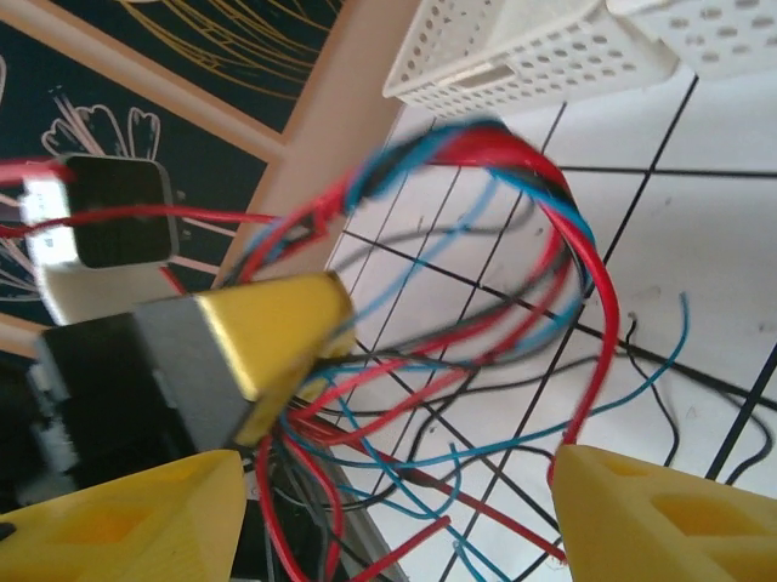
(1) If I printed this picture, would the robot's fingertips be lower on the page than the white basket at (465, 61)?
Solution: Yes.
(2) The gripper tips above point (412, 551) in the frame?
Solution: Yes.
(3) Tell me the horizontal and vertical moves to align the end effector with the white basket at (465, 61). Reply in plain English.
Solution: That's 0.053m to the right and 0.071m up.
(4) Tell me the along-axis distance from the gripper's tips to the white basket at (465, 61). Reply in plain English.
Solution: Around 0.316m to go.
